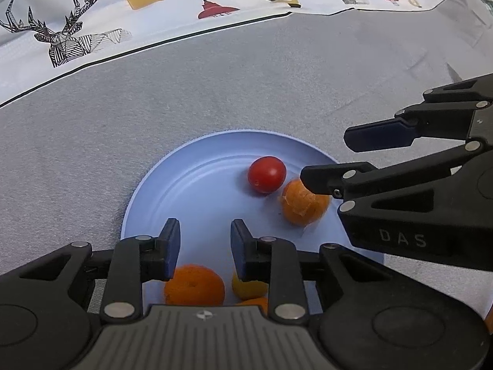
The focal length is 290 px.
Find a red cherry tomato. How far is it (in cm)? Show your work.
Pixel: (267, 173)
Edges: (252, 188), (280, 160)
Apparent size = √((280 - 252)² + (188 - 160)²) = 40 px
Physical size ≈ 3.3 cm
Distance = focal length × physical size / apparent size = 290 × 3.3 / 40 = 23.9 cm
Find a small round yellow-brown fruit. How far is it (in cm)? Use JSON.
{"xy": [252, 290], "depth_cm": 17.5}
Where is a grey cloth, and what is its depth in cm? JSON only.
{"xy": [59, 160], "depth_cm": 25.2}
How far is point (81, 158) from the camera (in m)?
0.26
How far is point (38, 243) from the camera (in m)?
0.20
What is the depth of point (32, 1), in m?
0.33
